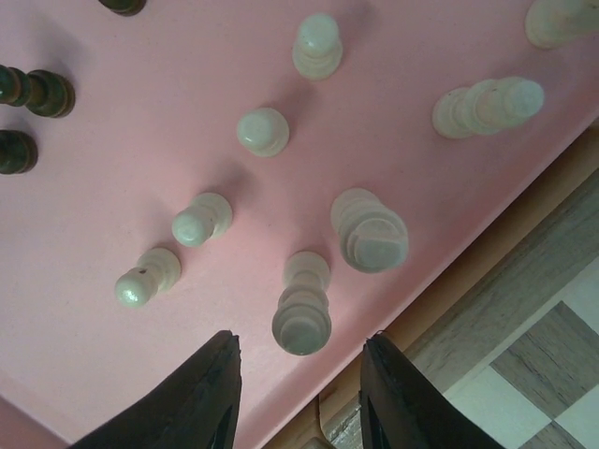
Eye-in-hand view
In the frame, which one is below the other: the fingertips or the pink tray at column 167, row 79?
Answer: The fingertips.
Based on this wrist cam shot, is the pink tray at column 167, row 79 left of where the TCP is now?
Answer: Yes.
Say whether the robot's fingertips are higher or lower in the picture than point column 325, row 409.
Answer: Higher.
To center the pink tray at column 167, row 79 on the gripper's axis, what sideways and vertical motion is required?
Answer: 4.8 centimetres to the left, then 6.2 centimetres up.
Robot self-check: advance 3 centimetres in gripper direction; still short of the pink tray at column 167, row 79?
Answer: Yes.
